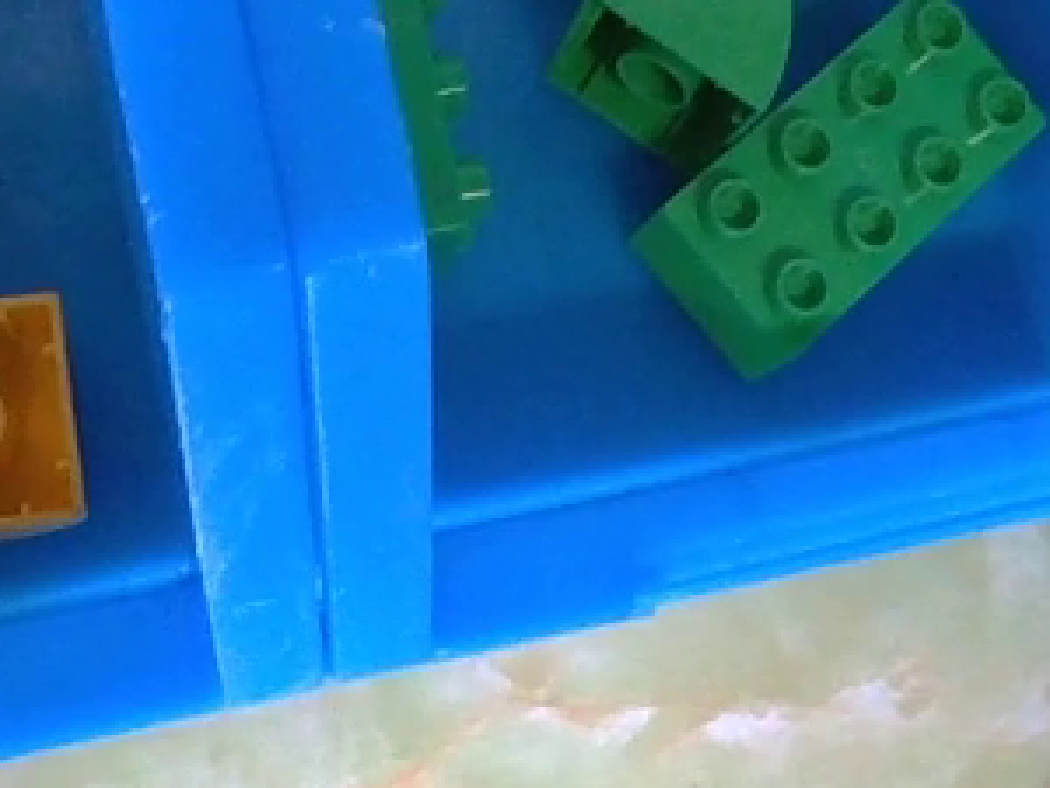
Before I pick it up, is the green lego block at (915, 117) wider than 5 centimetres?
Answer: No.
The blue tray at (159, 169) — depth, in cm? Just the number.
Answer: 10.9
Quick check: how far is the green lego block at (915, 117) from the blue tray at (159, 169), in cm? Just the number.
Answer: 15.2
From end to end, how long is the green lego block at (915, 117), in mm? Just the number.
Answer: 65
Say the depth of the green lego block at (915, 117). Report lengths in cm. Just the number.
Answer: 22.2
